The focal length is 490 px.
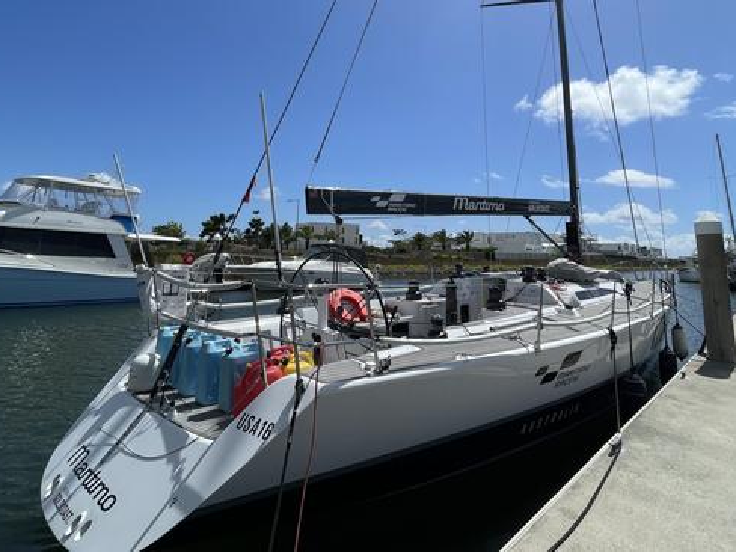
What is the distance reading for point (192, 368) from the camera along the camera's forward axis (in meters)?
4.77

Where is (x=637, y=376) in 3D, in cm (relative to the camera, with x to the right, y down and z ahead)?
(414, 154, 726)

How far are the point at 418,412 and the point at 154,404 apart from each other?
2463 millimetres

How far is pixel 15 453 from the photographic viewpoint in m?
6.36

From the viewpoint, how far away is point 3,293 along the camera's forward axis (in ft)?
76.3

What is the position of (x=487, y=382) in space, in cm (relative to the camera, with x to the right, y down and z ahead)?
(115, 102, 460)

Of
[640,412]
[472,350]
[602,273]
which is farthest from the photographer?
[602,273]

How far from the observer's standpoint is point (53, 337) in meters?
15.9

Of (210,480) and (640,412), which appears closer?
(210,480)

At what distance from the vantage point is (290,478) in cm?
366

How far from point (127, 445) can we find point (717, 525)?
181 inches

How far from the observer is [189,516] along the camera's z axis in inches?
130

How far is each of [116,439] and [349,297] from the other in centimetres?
280

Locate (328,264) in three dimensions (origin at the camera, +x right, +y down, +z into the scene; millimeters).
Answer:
(-1830, -524, 23084)

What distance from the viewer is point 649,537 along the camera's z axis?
3.22 metres

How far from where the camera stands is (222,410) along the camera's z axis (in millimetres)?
4465

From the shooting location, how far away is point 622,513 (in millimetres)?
3527

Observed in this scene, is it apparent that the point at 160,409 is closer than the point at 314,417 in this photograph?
No

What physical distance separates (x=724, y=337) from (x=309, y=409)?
812 centimetres

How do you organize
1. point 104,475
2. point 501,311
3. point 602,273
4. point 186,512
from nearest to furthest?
1. point 186,512
2. point 104,475
3. point 501,311
4. point 602,273

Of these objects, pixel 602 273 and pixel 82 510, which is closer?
pixel 82 510

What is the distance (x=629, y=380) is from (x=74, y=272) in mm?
25796

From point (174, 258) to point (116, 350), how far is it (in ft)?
106
